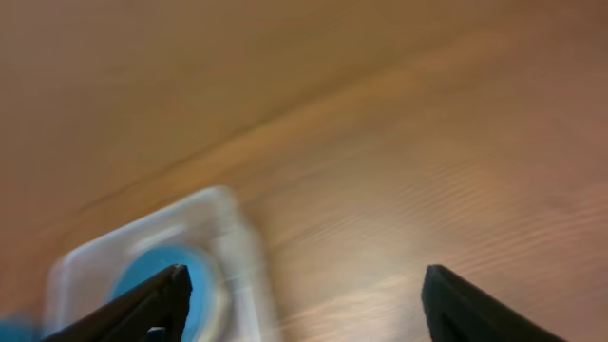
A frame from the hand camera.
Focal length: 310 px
The forward offset of the container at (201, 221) from the gripper's fingertips along the gripper's axis is 0.338 m.
To reach the container, the hand has to go left.
